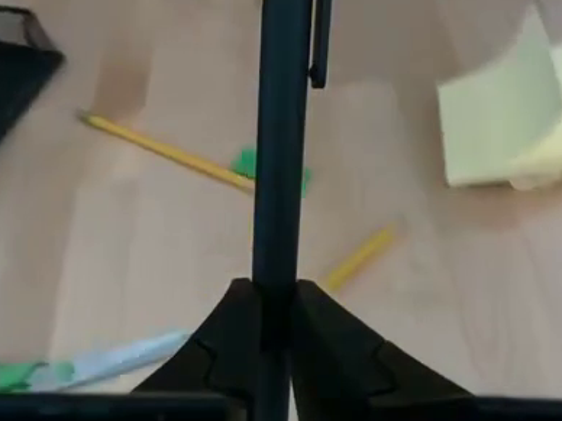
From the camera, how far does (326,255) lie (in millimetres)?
282

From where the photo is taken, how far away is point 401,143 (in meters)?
0.317

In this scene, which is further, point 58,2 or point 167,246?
point 58,2

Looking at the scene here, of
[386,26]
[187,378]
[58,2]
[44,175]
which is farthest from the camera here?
[58,2]

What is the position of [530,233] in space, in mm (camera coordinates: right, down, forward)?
(138, 13, 276)

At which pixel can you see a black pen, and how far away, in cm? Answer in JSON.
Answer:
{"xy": [280, 117], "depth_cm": 9.6}

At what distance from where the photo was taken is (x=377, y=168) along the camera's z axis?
31.0 centimetres

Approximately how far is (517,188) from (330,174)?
108 mm

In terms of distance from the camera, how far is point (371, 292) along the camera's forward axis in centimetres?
26.8

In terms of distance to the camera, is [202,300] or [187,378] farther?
[202,300]

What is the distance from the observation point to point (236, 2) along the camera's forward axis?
1.366 ft

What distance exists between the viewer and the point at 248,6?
41.2 cm

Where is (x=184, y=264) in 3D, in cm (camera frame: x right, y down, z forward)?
(-6.1, 3.4, 28.9)

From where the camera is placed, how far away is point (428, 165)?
1.006 feet

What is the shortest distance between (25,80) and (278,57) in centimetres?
37.9

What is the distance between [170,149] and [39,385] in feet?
0.578

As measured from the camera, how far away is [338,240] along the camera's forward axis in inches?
11.27

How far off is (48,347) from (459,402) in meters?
0.286
